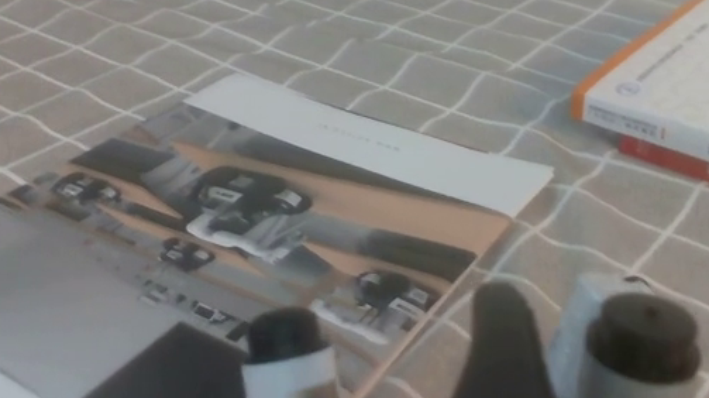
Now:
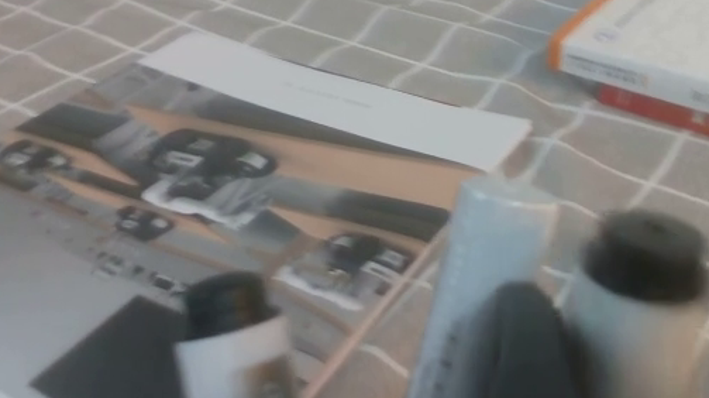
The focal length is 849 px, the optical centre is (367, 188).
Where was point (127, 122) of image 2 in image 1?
[173, 158]
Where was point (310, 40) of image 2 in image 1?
[346, 84]
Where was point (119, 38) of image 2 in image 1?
[166, 78]
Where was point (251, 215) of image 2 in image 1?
[286, 250]
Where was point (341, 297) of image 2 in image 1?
[369, 331]
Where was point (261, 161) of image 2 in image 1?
[296, 199]
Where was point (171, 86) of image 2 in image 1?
[213, 125]
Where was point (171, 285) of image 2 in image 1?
[211, 314]
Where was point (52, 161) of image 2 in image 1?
[104, 193]
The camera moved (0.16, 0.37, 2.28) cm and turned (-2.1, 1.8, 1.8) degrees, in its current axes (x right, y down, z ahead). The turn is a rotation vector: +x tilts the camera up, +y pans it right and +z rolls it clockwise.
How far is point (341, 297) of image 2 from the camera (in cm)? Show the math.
Match in image 1: (369, 331)
Lens distortion: small
With the camera's turn undone = (369, 331) rotated by (2.1, -1.8, -1.8) degrees = (346, 300)
Shift in x = 346 − 341 = 5 px, too small to triangulate
Depth ≈ 31.1 cm
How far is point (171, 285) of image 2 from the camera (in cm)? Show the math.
Match in image 1: (211, 314)
Lens distortion: small
With the camera's turn undone = (211, 314) rotated by (2.1, -1.8, -1.8) degrees = (188, 288)
Shift in x = 188 − 171 = 17 px
Pixels from centre = 188 − 367 = -179 px
Depth = (focal length × move right − pixels from centre × move ahead) / shift = (849 × 0.16 − (-179) × 2.28) / 17 = (135.84 − (-408.12)) / 17 = 543.96 / 17 = 32.0 cm
